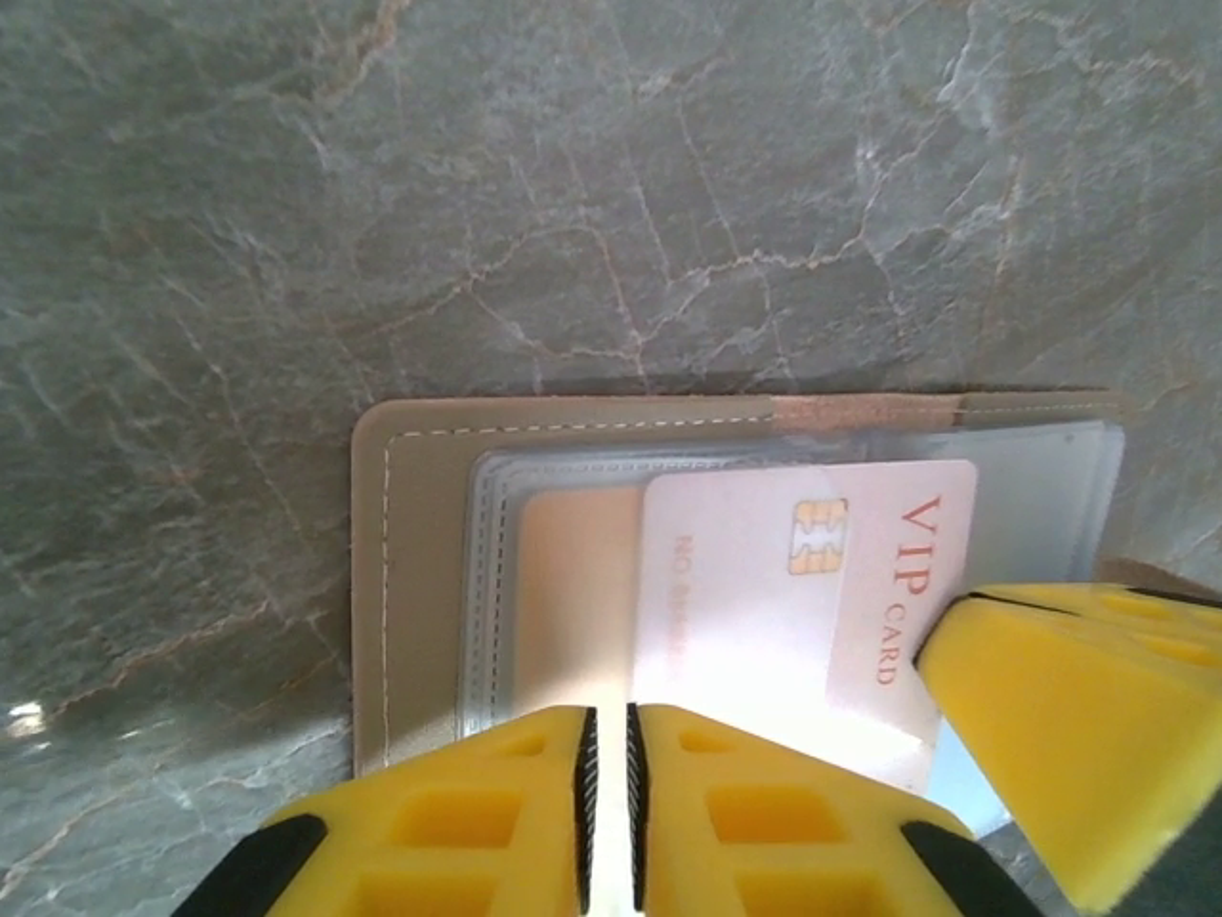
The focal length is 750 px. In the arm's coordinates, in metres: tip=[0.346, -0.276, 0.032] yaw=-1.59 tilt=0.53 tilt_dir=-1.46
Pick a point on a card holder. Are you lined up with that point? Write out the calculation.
Card holder: at (411, 575)
Where the gripper would land: (560, 676)
Error right in the image ≈ -0.017 m
Error up in the image ≈ 0.019 m
Image right, in the arm's axes = (cos(yaw), sin(yaw)) = (cos(-1.59), sin(-1.59)) = (-0.019, -1.000)
Image up, in the arm's axes = (-sin(yaw), cos(yaw)) = (1.000, -0.019)
Move = error right · image right + error up · image up = -0.017 · (-0.019, -1.000) + 0.019 · (1.000, -0.019) = (0.019, 0.017) m
Target = tip + move = (0.346, -0.276) + (0.019, 0.017) = (0.365, -0.259) m
Length of the move = √(0.019² + 0.017²) = 0.025 m
Lined up (within 0.02 m)? 0.025 ≥ 0.02, so no
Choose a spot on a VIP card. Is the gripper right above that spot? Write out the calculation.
VIP card: at (764, 612)
Where the gripper would land: (560, 676)
Error right in the image ≈ 0.033 m
Error up in the image ≈ 0.001 m
Image right, in the arm's axes = (cos(yaw), sin(yaw)) = (cos(-1.59), sin(-1.59)) = (-0.019, -1.000)
Image up, in the arm's axes = (-sin(yaw), cos(yaw)) = (1.000, -0.019)
Move = error right · image right + error up · image up = 0.033 · (-0.019, -1.000) + 0.001 · (1.000, -0.019) = (0.000, -0.033) m
Target = tip + move = (0.346, -0.276) + (0.000, -0.033) = (0.346, -0.309) m
Length of the move = √(0.000² + (-0.033)²) = 0.033 m
Lined up (within 0.02 m)? 0.033 ≥ 0.02, so no
